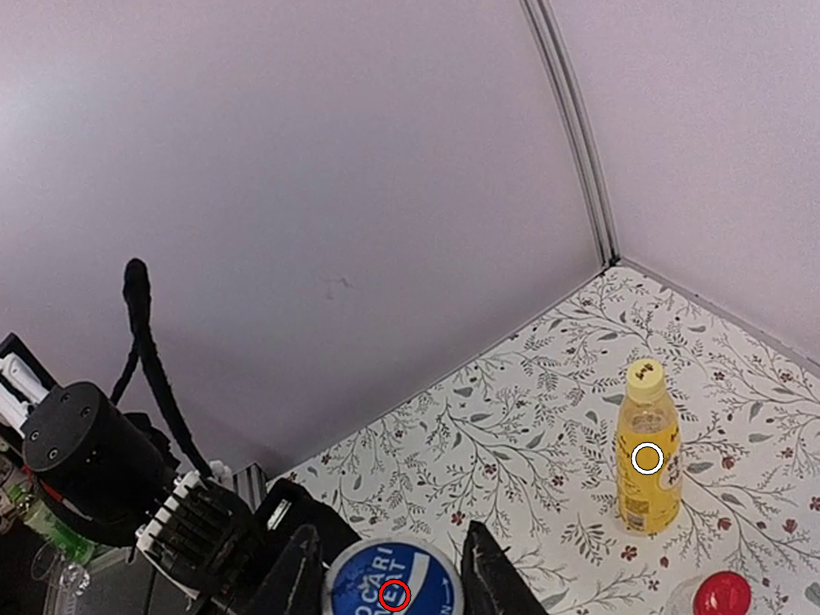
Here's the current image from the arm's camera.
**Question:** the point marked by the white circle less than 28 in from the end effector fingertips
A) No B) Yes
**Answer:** B

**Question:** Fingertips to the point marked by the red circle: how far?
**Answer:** 0.6 in

